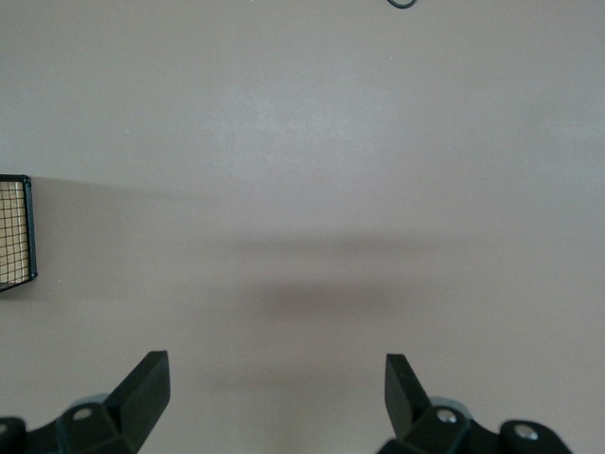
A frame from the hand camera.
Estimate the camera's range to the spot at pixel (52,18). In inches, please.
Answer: 20.4 inches.
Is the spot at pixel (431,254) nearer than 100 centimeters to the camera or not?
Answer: Yes.
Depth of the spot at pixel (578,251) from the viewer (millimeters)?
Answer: 550 millimeters.
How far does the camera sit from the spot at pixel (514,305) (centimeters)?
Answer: 56.2 centimeters.
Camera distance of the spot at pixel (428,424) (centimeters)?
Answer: 10.1 centimeters.
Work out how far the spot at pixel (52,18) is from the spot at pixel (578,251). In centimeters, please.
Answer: 83.9 centimeters.
